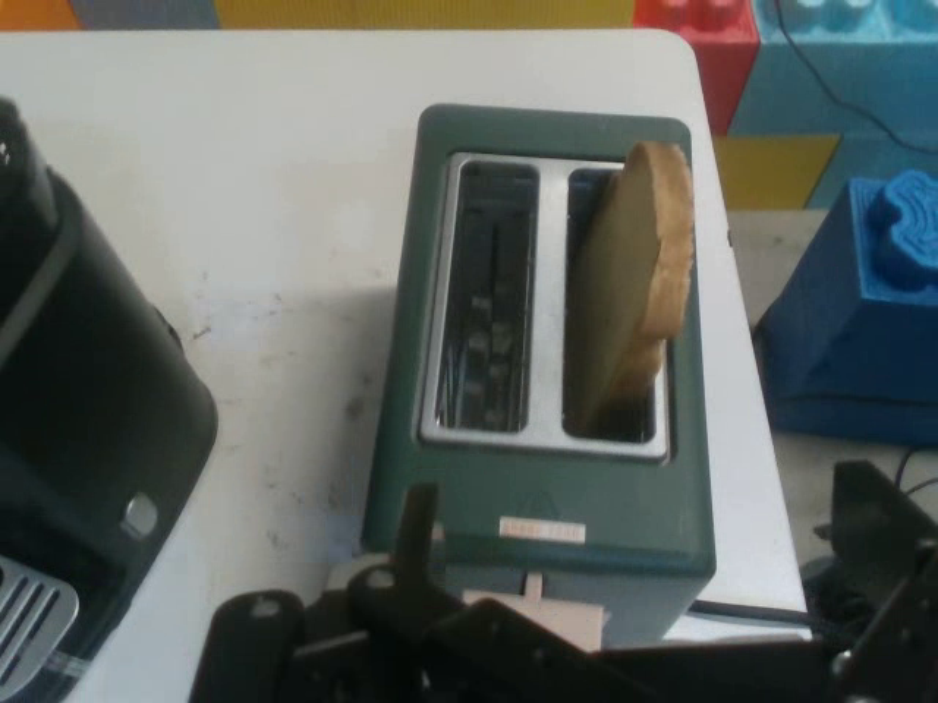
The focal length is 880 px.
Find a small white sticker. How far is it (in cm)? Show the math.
Position in the image: (519, 527)
Edges: (499, 526), (585, 534)
Size in pixels = sqrt((585 - 499)^2 + (534 - 526)^2) = 86 px
Actual size ≈ 3.0 cm
Depth = focal length * actual size / size in pixels = 880 * 3.0 / 86 = 30.7 cm
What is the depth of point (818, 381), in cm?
99.0
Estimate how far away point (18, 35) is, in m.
0.65
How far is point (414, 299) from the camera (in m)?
0.36
